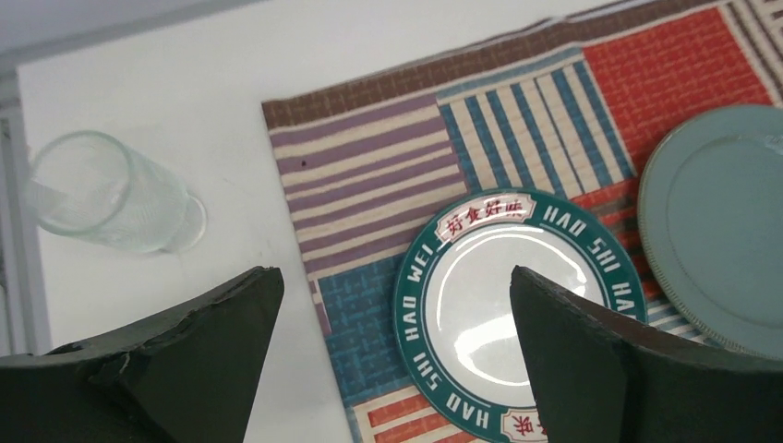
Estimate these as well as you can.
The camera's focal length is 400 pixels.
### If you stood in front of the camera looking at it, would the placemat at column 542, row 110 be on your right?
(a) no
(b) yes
(a)

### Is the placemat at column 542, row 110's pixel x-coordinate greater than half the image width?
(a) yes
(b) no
(a)

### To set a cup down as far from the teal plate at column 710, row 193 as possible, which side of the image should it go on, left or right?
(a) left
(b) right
(a)

